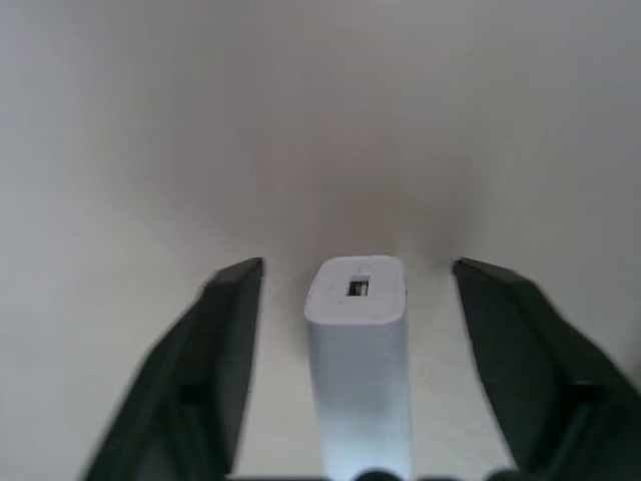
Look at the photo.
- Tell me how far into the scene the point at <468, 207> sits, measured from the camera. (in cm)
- Approximately 11.1 centimetres.
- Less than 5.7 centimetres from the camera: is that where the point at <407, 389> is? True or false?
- False.
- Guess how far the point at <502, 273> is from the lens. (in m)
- Approximately 0.092 metres.
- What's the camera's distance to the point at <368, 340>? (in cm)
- Approximately 8.6 centimetres.
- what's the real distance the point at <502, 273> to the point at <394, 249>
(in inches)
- Approximately 1.3 inches.
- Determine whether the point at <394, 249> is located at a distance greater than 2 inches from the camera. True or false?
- True.
